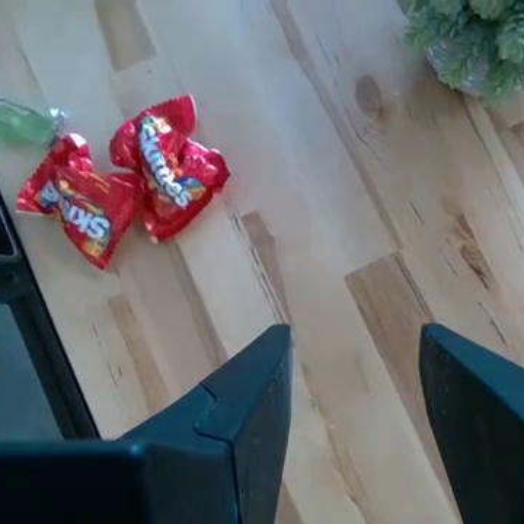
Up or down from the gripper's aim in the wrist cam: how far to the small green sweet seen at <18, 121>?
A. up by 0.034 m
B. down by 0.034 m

A. up by 0.034 m

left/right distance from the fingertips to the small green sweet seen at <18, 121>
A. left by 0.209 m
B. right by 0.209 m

A. left by 0.209 m

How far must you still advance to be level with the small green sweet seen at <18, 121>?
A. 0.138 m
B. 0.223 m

B. 0.223 m

